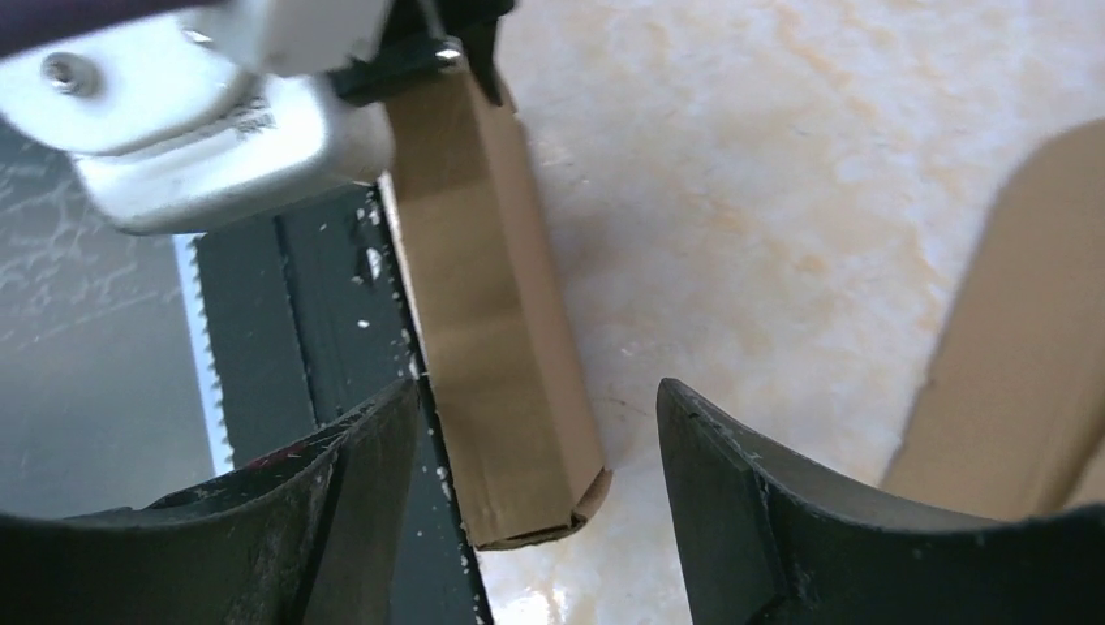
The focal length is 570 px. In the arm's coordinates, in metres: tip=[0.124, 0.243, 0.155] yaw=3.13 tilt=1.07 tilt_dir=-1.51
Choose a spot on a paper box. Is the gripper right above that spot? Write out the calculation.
Paper box: at (495, 327)
Where the gripper would land: (542, 395)
Offset right in the picture ~ -0.013 m
Offset up in the picture ~ 0.020 m
Picture right, in the arm's axes = (cos(yaw), sin(yaw)) = (cos(3.13), sin(3.13)) = (-1.000, 0.012)
Picture up, in the arm's axes = (-sin(yaw), cos(yaw)) = (-0.012, -1.000)
Move = offset right * picture right + offset up * picture up = -0.013 * (-1.000, 0.012) + 0.020 * (-0.012, -1.000) = (0.013, -0.020) m
Target = tip + move = (0.124, 0.243) + (0.013, -0.020) = (0.137, 0.223) m
Distance to move = sqrt(0.013**2 + (-0.020)**2) = 0.024 m
Lined up (within 0.02 m)? 0.024 >= 0.02, so no
